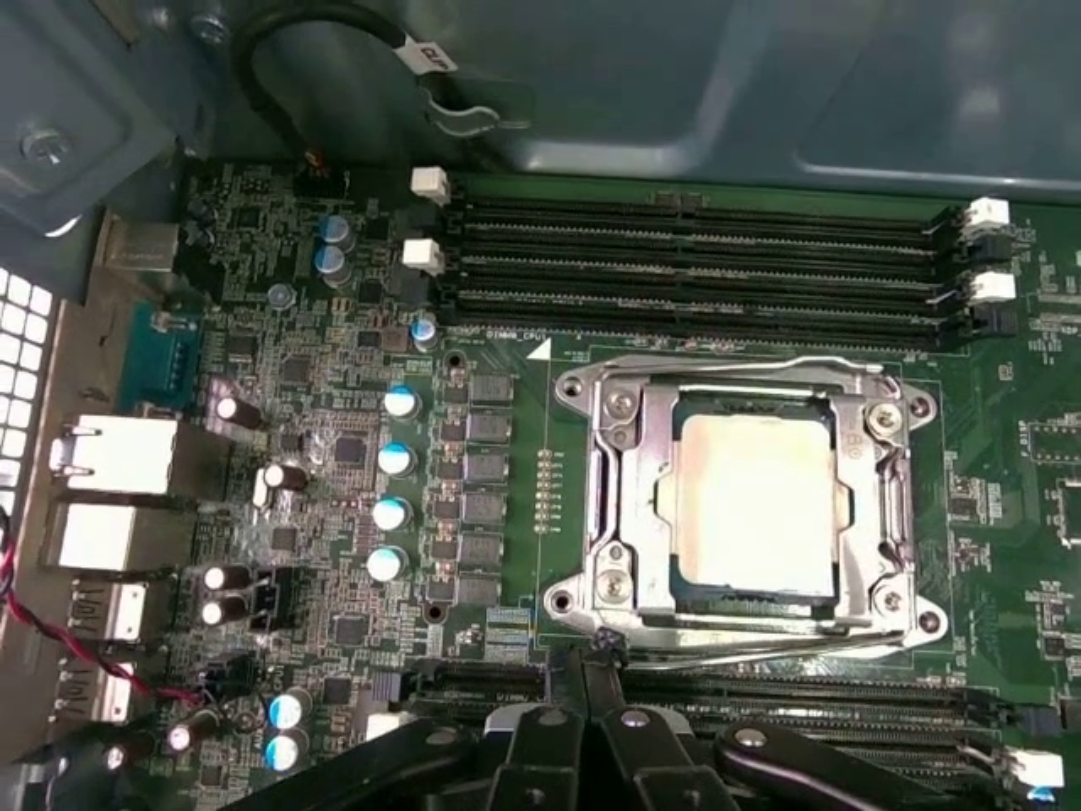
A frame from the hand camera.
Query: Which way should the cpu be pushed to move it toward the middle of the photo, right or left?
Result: left
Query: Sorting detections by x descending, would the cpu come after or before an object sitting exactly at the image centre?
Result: before
